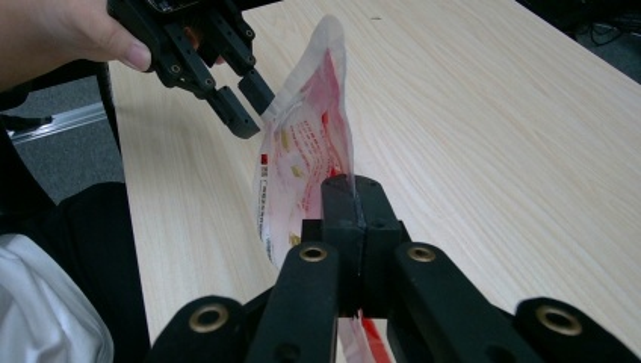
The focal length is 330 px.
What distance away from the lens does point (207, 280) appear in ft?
0.93

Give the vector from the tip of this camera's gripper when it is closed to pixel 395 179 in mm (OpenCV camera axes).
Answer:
(68, -9, 221)

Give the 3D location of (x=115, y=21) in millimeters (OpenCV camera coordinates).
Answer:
(-137, -107, 219)

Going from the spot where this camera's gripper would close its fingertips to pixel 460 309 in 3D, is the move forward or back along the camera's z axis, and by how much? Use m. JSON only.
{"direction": "back", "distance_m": 0.057}

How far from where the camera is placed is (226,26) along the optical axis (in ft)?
0.81

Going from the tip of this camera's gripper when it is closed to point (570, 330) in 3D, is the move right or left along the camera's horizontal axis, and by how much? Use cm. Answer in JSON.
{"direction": "right", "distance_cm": 3.2}

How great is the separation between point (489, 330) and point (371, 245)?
0.104ft

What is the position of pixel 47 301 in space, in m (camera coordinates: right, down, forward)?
(-0.244, 0.108, 0.292)

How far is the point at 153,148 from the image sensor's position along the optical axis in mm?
361

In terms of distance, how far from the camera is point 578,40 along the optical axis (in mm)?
1380

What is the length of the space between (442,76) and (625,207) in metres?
0.23

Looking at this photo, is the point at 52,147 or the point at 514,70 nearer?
the point at 514,70

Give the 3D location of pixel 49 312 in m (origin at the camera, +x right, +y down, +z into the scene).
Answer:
(-0.236, 0.114, 0.284)

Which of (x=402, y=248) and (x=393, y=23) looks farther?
(x=393, y=23)

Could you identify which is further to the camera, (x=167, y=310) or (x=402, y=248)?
(x=167, y=310)

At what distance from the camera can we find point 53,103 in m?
1.21

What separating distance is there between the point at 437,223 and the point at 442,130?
0.378 feet

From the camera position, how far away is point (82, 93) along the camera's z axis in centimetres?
123.6

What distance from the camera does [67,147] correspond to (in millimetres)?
1120

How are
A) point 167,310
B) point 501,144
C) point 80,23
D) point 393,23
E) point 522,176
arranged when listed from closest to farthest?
point 80,23 → point 167,310 → point 522,176 → point 501,144 → point 393,23

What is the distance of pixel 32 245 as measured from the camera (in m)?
0.35

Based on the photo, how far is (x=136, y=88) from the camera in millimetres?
415

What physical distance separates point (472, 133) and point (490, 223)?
10.9 centimetres

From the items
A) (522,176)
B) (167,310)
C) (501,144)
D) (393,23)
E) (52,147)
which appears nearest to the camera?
(167,310)

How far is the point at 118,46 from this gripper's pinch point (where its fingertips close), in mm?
204

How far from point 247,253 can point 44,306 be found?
0.18 m

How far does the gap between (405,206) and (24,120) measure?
1402 mm
